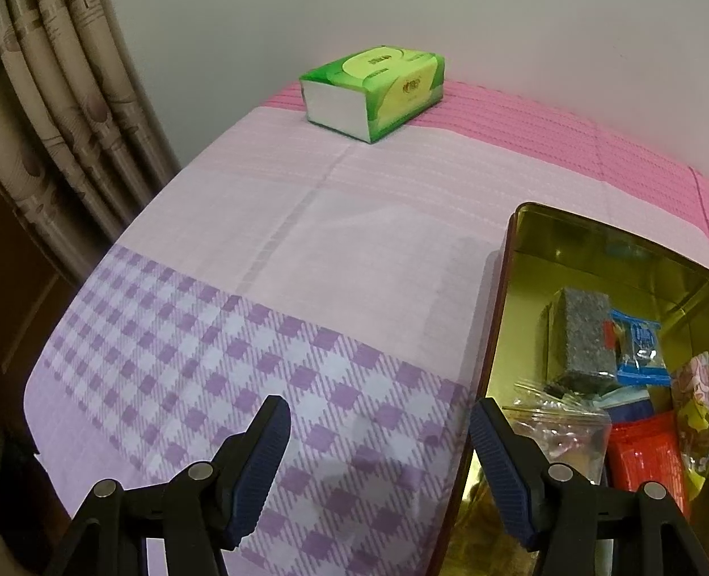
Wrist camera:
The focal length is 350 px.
Depth order question: does the red packet at [644, 459] come after the grey block at [585, 337] going away from the camera? True or false?
=> false
Tell me which of the spot at pixel [169, 320] and the green tissue pack at [375, 91] sits nearer to the lens.
=> the spot at pixel [169, 320]
Going by depth from the camera, is the spot at pixel [416, 197] the nearer one relative to the spot at pixel [391, 499]? True or false?
=> false
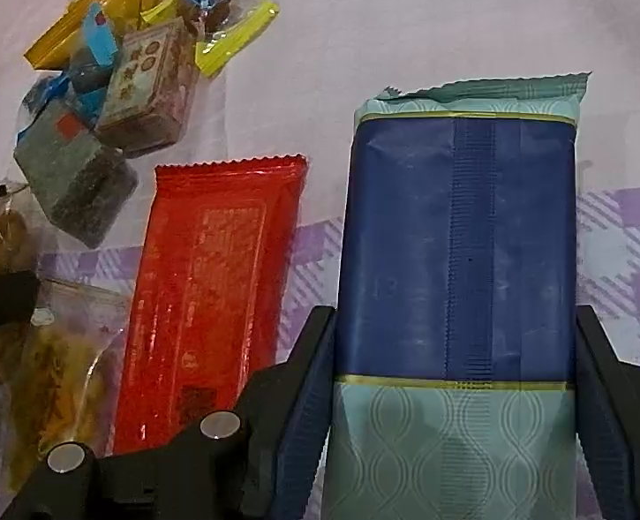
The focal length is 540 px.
Depth order question: does the spot at pixel [628, 131] come after the spot at pixel [345, 380] going away from the camera? True or false?
=> true
Tell me which of the spot at pixel [448, 471] and the spot at pixel [17, 59] sits nearer to the lens.
=> the spot at pixel [448, 471]
Going by depth from the camera, is the spot at pixel [247, 333] the nearer one relative to the spot at pixel [192, 48]? True or false?
=> true
